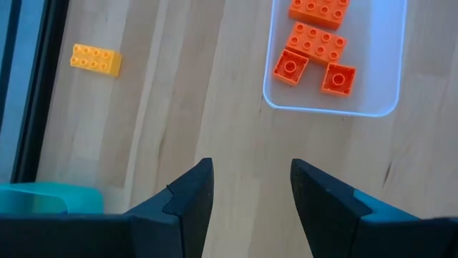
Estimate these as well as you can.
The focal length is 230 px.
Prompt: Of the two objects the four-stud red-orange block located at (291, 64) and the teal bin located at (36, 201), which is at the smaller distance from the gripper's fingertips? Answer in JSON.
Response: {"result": "four-stud red-orange block"}

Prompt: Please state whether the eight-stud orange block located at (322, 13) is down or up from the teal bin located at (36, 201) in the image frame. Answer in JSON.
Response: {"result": "up"}

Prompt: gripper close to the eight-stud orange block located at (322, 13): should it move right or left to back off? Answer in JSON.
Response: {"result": "left"}

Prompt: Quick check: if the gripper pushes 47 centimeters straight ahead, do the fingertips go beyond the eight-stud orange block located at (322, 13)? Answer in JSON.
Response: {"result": true}

